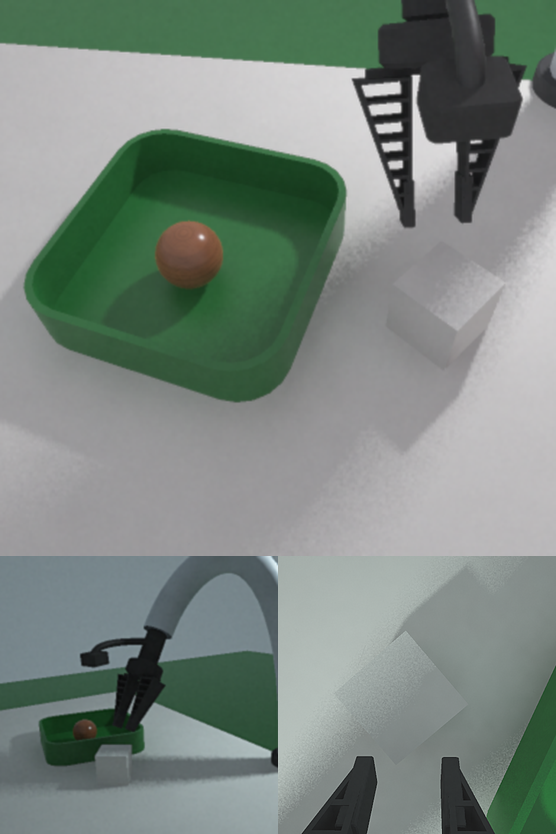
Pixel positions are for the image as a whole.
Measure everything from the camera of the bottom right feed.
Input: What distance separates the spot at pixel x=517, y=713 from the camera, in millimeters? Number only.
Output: 213
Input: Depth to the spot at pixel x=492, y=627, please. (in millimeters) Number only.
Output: 211
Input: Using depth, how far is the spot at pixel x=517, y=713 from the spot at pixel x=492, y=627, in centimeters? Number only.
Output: 7.3
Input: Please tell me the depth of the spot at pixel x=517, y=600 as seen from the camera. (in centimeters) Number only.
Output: 20.8
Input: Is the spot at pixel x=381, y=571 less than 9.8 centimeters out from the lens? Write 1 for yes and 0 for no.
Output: 0
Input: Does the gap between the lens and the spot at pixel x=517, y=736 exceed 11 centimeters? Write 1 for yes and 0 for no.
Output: 1
